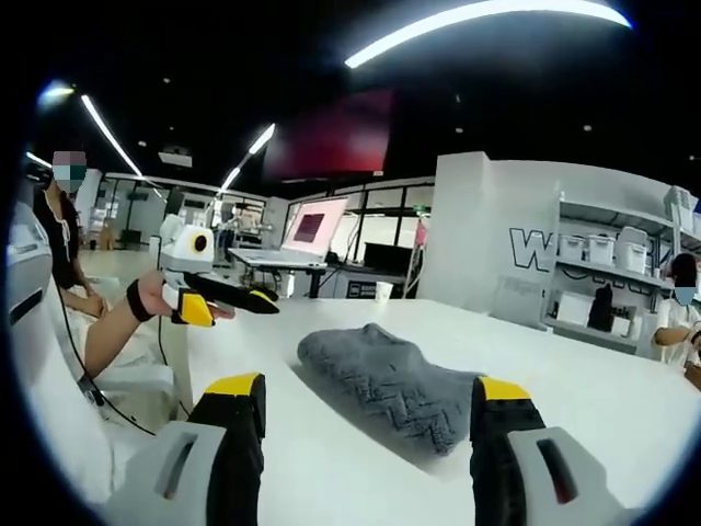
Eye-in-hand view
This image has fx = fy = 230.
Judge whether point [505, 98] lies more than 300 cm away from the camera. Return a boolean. False
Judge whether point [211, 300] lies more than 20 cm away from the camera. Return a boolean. True
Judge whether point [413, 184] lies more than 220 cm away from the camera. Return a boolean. True
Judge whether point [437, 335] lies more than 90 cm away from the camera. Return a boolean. False
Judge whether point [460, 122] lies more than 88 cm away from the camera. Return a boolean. True
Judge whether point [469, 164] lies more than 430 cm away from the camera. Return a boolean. False
